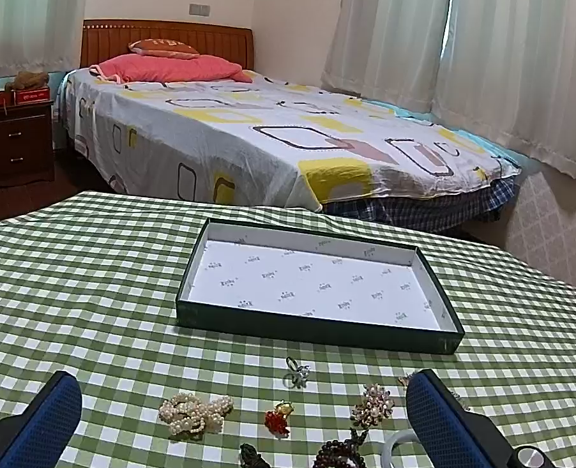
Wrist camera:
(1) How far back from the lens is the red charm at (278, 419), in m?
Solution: The camera is 0.301 m from the red charm at (278, 419).
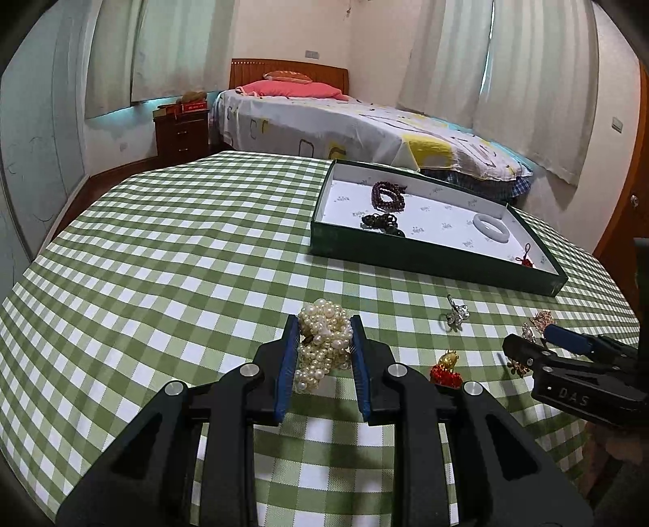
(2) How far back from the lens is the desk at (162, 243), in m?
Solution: The camera is 0.218 m from the desk at (162, 243).
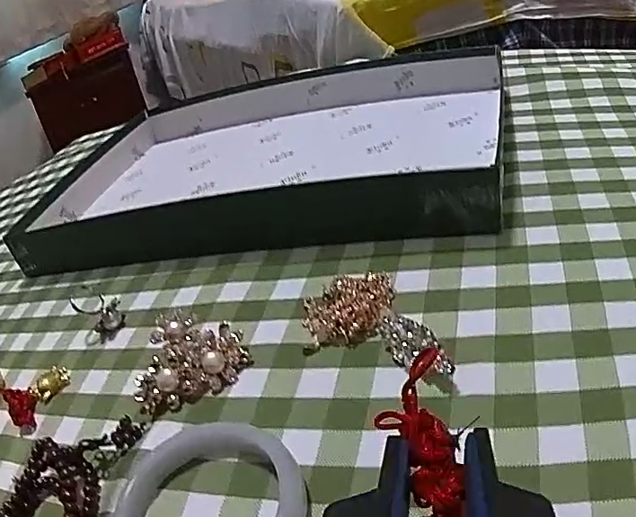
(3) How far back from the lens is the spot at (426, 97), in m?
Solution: The camera is 0.413 m from the spot at (426, 97).
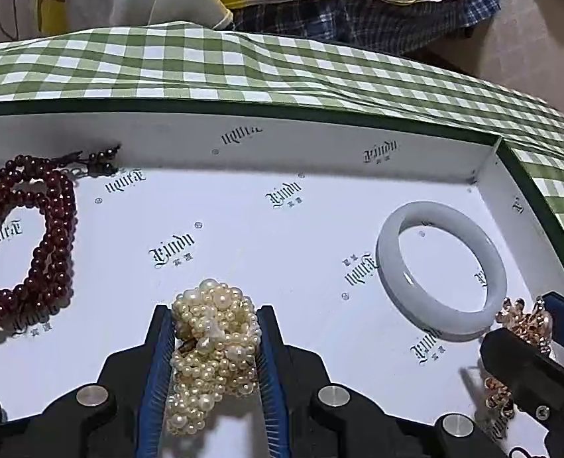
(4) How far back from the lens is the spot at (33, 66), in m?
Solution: The camera is 0.207 m from the spot at (33, 66).
